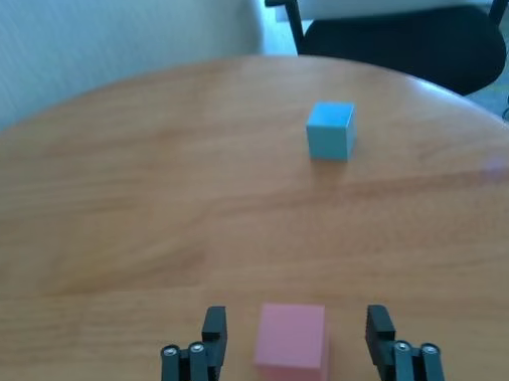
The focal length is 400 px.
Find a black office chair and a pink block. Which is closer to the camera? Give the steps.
Black office chair: pixel (397, 29), depth ≈ 114.3 cm
Pink block: pixel (292, 343), depth ≈ 17.5 cm
Depths: 17.5 < 114.3
Closer: pink block
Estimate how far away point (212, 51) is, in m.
0.95
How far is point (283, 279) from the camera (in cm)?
23.6
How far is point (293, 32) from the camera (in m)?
1.15
